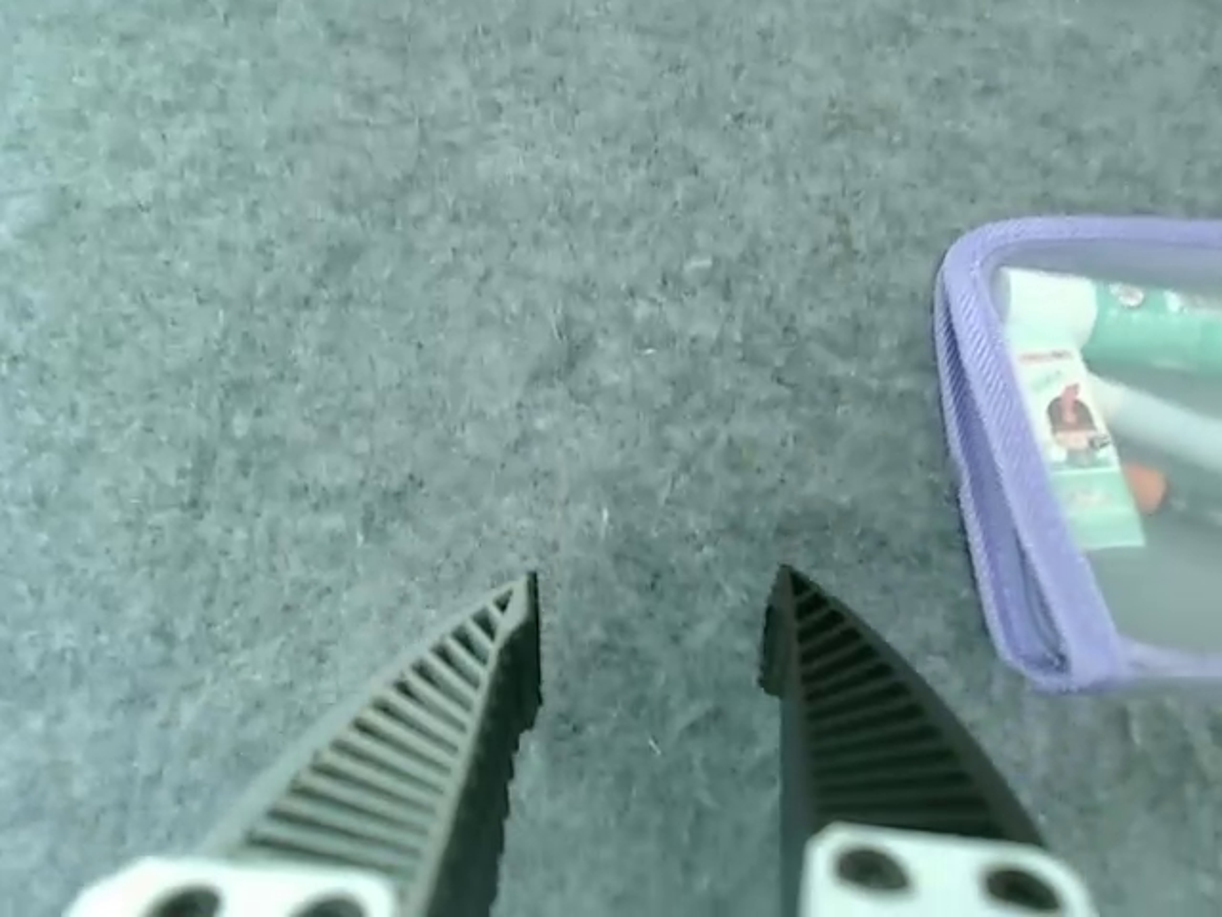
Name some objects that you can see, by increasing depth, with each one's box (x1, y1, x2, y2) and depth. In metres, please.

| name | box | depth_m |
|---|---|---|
| clear purple-trimmed pouch | [936, 216, 1222, 692] | 0.205 |
| orange object | [1123, 462, 1169, 516] | 0.207 |
| green tube | [1083, 281, 1222, 374] | 0.215 |
| white plastic tube | [1088, 374, 1222, 476] | 0.216 |

